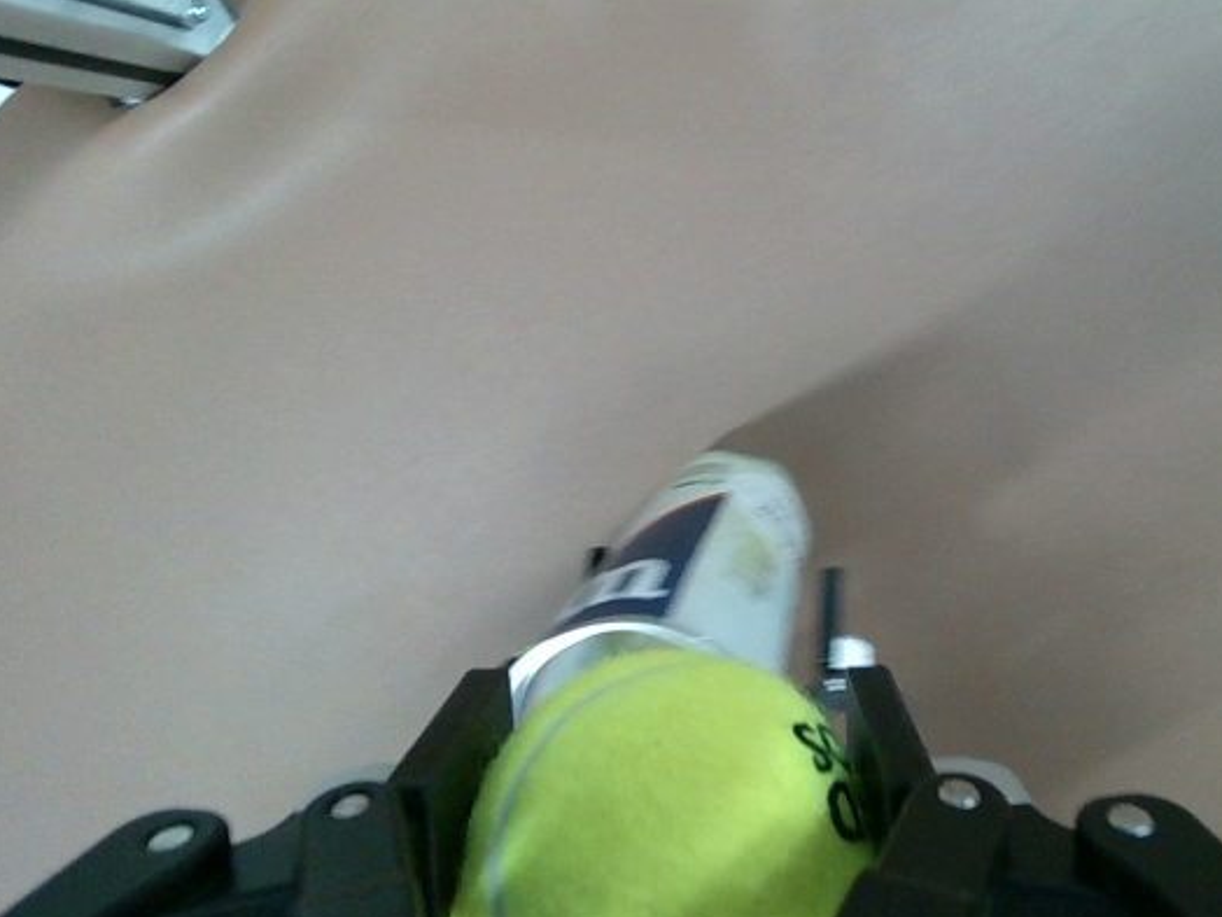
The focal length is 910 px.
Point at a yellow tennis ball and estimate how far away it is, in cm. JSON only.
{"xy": [672, 792], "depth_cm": 12.2}
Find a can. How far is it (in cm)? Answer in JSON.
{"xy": [703, 568], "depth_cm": 28.9}
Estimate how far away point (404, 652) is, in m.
0.491
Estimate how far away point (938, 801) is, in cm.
11.0
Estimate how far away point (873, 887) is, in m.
0.088
